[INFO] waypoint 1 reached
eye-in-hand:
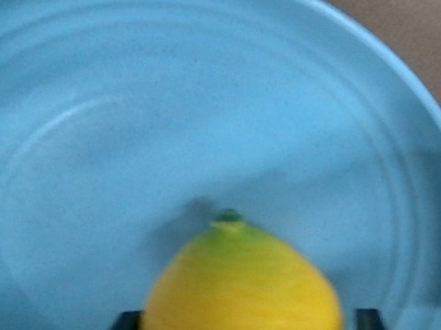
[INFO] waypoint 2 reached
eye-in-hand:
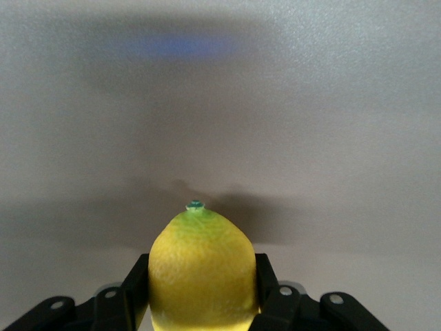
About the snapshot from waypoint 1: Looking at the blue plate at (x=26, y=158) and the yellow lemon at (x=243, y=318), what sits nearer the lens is the yellow lemon.
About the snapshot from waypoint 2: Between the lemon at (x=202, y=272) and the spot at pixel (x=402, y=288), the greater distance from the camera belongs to the spot at pixel (x=402, y=288).
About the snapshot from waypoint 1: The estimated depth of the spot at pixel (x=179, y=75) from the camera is 15 cm.
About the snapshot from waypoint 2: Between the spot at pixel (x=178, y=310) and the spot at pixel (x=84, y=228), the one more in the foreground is the spot at pixel (x=178, y=310).
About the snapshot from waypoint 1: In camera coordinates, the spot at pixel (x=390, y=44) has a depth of 14 cm.
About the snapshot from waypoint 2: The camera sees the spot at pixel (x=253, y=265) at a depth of 14 cm.
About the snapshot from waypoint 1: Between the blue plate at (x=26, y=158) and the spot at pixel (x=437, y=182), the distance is 13 cm.
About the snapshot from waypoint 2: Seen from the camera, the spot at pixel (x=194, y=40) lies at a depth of 13 cm.
